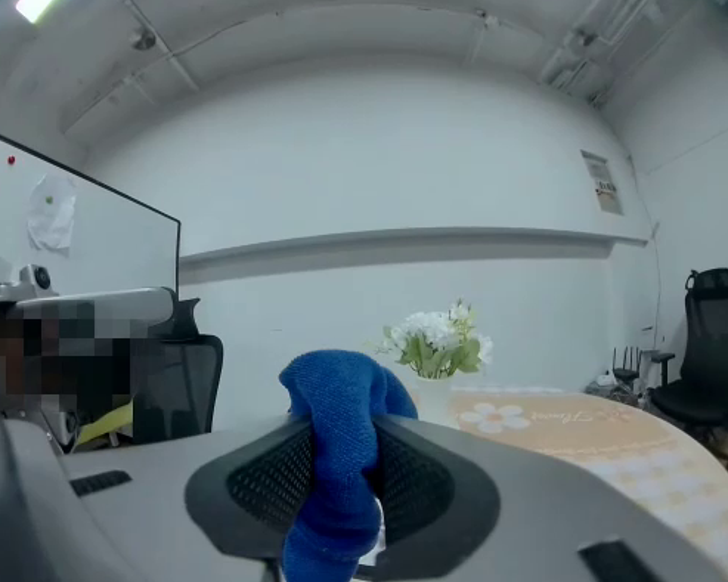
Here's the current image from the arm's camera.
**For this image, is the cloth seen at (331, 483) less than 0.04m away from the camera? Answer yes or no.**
No

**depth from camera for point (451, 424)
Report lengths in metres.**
0.29m

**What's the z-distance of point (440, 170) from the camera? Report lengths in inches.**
48in

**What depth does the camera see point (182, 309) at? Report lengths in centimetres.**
70cm

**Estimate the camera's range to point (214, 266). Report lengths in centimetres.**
128cm

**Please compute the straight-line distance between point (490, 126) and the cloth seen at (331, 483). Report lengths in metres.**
1.94m

